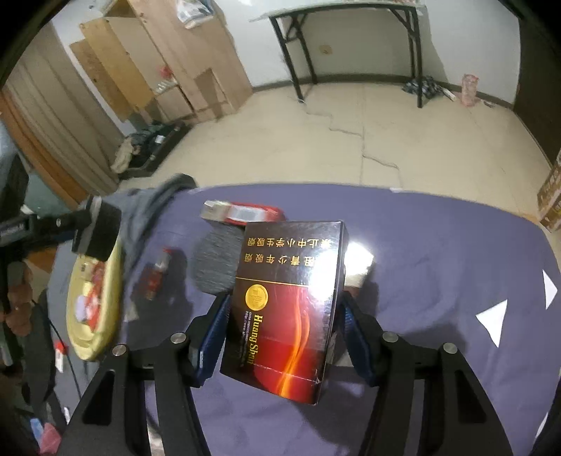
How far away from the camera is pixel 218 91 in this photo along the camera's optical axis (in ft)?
4.869

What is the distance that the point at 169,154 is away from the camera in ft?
5.423

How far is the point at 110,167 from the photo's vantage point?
1.503 metres

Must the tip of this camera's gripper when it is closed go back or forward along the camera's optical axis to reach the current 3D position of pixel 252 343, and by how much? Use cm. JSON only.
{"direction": "back", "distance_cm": 2.9}

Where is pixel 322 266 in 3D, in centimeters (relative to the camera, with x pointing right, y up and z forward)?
(2.0, -1.2, 10.0)

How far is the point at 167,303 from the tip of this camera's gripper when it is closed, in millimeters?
295

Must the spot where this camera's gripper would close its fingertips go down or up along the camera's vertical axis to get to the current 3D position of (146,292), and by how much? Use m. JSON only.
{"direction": "down", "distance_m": 0.066}

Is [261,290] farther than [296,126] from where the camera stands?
No

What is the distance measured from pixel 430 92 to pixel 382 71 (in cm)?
47.2

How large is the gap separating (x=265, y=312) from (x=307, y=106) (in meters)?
1.744

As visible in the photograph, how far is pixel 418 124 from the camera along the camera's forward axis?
3.504 feet

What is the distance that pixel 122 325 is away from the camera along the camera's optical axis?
1.161 feet

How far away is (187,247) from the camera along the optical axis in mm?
370

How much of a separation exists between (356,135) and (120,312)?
1.407 meters

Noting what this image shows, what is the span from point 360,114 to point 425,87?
76.6 cm

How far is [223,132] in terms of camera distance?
1566 mm

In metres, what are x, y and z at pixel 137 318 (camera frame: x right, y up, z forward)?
(-0.288, -0.155, 0.346)

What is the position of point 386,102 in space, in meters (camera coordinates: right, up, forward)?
(0.814, 1.059, 1.252)

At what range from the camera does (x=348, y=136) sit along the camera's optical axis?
1.173 metres

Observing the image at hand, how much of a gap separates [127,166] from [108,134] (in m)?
0.497

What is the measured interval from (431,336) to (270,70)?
7.420ft

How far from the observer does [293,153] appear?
1213mm

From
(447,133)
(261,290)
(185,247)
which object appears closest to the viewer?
(261,290)

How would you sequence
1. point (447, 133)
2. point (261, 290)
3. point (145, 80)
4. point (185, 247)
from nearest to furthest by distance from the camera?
point (261, 290)
point (185, 247)
point (447, 133)
point (145, 80)

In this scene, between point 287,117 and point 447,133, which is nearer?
point 447,133

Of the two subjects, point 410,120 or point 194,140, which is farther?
point 194,140

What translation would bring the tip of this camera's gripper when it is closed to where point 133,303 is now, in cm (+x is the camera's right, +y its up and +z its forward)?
(-31.4, -9.6, 23.7)
